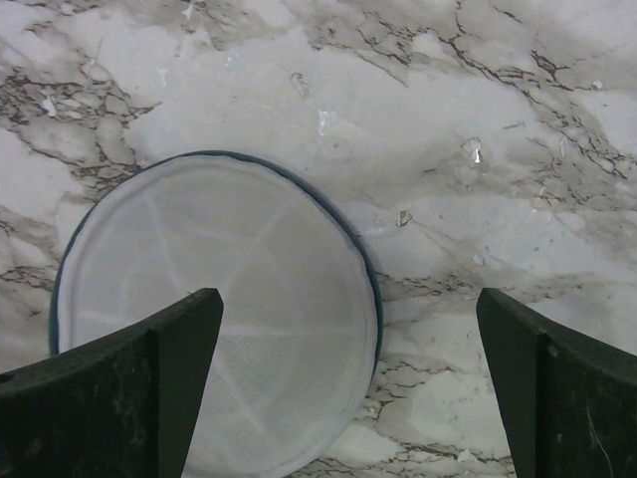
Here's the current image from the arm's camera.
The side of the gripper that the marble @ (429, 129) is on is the right.
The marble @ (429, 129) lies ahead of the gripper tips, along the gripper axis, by 85 mm.
